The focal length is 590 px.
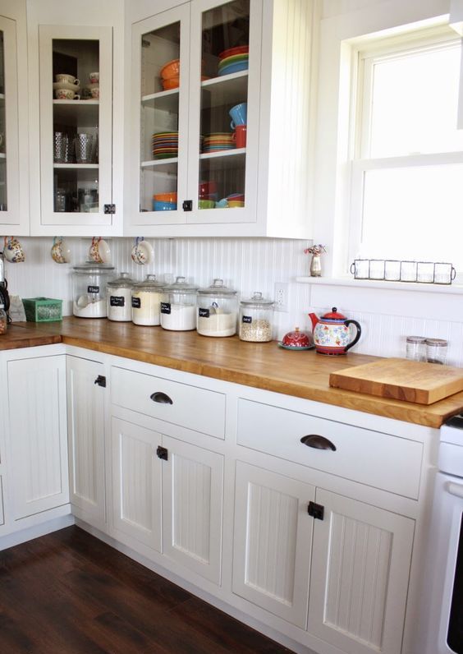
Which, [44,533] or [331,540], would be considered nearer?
[331,540]

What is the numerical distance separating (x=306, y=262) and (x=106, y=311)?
1.20m

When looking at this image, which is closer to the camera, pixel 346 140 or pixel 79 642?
pixel 79 642

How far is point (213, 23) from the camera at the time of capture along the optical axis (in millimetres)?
2273

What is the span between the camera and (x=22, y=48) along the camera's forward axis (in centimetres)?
263

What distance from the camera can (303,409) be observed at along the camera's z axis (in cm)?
168

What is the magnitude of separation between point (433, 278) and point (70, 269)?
6.41 ft

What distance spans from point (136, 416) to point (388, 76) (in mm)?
1604

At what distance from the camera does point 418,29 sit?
207 cm

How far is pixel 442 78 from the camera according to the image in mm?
2078

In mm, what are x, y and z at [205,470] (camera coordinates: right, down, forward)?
(-88, 485, 1988)

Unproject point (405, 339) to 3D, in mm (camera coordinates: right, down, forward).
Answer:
(615, 45, 2080)

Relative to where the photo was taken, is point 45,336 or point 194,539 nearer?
point 194,539

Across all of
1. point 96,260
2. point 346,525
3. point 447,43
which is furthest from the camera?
point 96,260

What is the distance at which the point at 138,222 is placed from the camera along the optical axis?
2.69 metres

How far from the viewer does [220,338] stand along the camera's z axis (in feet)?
8.20

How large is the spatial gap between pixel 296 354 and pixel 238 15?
4.18 ft

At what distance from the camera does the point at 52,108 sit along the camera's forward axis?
8.93 ft

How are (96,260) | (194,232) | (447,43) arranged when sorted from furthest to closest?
(96,260) > (194,232) > (447,43)

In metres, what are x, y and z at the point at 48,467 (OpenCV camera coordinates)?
(-0.79, 0.60, 2.54)

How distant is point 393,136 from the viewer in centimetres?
224

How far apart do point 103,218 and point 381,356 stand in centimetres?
144

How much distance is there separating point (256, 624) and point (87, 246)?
6.95 ft
